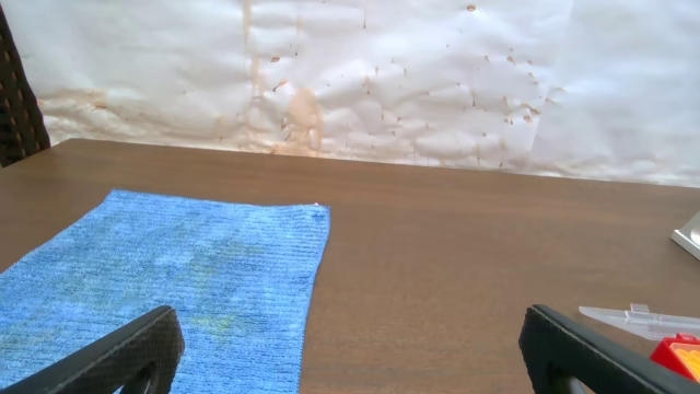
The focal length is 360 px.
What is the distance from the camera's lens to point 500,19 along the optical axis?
52.2cm

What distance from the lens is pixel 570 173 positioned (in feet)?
2.042

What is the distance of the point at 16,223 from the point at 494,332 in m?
0.529

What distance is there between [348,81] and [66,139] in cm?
53.0

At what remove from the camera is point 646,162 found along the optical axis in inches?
23.89

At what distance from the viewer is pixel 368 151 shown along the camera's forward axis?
626 mm

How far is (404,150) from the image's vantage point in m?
0.620

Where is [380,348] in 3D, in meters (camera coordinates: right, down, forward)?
(0.031, 0.124, 0.293)

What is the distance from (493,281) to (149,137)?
1.983 ft

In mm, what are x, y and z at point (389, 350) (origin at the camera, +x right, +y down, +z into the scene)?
(39, 126, 292)

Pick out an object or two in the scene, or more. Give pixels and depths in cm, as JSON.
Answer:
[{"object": "tip box", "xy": [677, 352], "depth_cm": 27.7}, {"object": "cloth", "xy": [164, 273], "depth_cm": 35.0}, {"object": "white papered wall", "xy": [416, 76], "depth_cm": 56.4}]

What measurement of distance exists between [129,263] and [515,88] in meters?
0.586

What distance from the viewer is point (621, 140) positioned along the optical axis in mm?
593

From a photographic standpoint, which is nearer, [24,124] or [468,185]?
[468,185]

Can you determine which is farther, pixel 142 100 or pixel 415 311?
pixel 142 100

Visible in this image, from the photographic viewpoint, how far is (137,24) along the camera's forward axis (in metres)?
0.550

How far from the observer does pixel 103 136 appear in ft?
2.097

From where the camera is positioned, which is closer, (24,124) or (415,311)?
(415,311)
